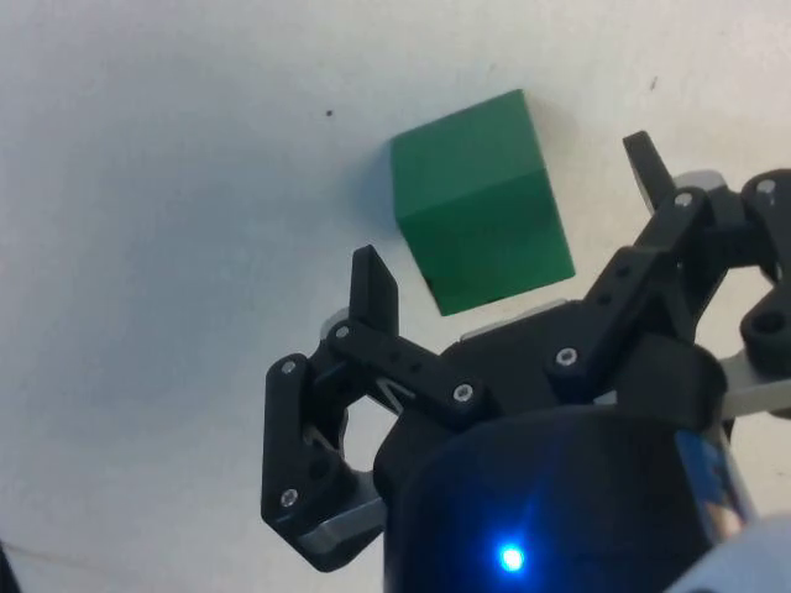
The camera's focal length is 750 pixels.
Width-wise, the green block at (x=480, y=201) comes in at 0.048 meters.
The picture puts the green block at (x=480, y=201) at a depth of 0.232 meters.
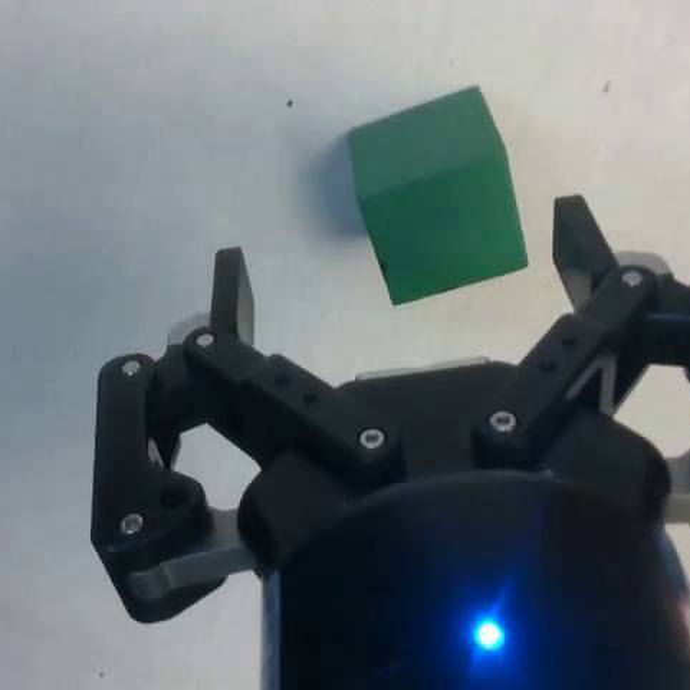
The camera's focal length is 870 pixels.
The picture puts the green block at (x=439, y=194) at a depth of 0.287 meters.
